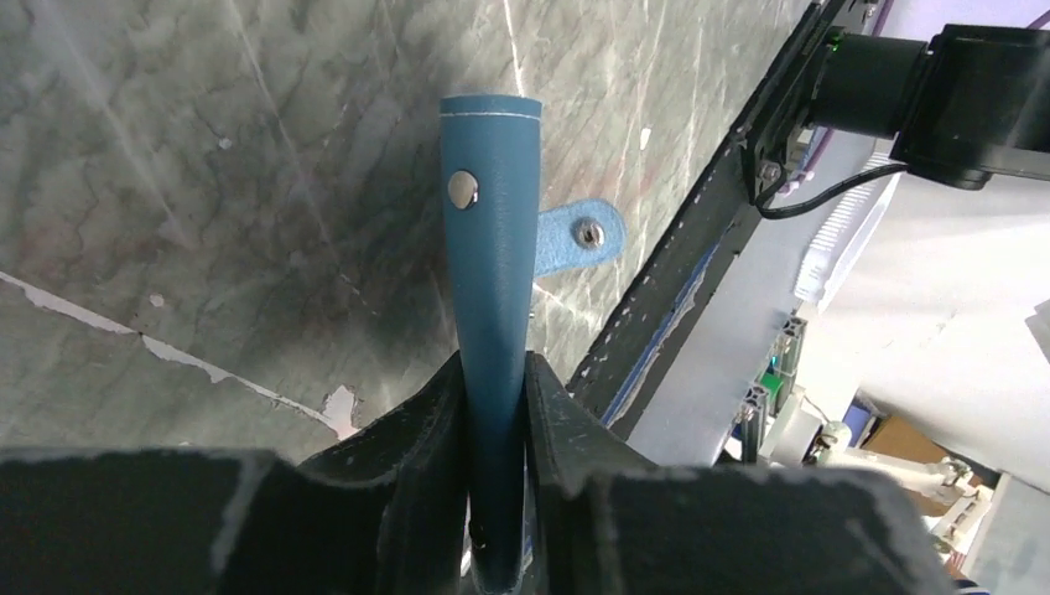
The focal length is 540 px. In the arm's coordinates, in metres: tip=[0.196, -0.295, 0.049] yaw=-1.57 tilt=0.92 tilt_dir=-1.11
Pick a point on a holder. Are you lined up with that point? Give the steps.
Holder: at (493, 224)
Spot straight below the gripper: (408, 312)
Error right in the image ≈ -0.021 m (measured in the arm's xy plane; from this camera angle, the point appears right of the landing spot)
Error up in the image ≈ 0.053 m
Image right, in the arm's axes = (cos(yaw), sin(yaw)) = (cos(-1.57), sin(-1.57)) = (0.001, -1.000)
Image up, in the arm's axes = (-sin(yaw), cos(yaw)) = (1.000, 0.001)
Move = error right × image right + error up × image up = -0.021 × (0.001, -1.000) + 0.053 × (1.000, 0.001) = (0.053, 0.021) m
Goal = tip + move = (0.196, -0.295) + (0.053, 0.021) = (0.249, -0.274) m
Distance to move = √(0.053² + 0.021²) = 0.057 m
Lined up (within 0.02 m)? 0.057 ≥ 0.02, so no
